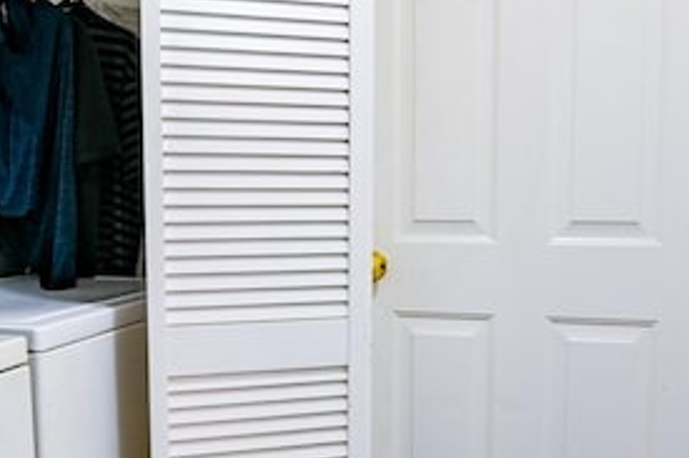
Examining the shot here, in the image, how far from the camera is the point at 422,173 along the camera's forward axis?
6.36ft

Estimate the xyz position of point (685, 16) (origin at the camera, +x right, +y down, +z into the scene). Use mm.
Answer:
(762, -473, 1768)

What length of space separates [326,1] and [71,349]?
78 centimetres

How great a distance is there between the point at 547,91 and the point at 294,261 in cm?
78

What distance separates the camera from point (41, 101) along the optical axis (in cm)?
172

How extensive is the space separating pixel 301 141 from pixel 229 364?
0.44 m

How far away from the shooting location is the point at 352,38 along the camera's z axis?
1495mm

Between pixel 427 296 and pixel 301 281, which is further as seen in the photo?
pixel 427 296

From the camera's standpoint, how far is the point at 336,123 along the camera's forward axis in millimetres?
1496

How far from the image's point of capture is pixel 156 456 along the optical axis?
4.67 ft

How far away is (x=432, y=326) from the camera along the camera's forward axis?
1951 millimetres

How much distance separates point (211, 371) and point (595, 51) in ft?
3.70

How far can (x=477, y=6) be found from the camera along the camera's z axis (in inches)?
74.6

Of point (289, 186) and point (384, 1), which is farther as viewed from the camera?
point (384, 1)

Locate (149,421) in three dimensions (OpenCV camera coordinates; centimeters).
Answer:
(-38, 38, 153)

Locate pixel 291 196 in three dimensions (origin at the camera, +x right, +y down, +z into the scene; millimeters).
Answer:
(-98, -58, 1477)

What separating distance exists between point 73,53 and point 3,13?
0.60 feet

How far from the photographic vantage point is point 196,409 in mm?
1446

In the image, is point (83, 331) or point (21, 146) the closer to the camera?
point (83, 331)

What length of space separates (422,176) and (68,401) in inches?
38.9

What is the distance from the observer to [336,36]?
149 centimetres
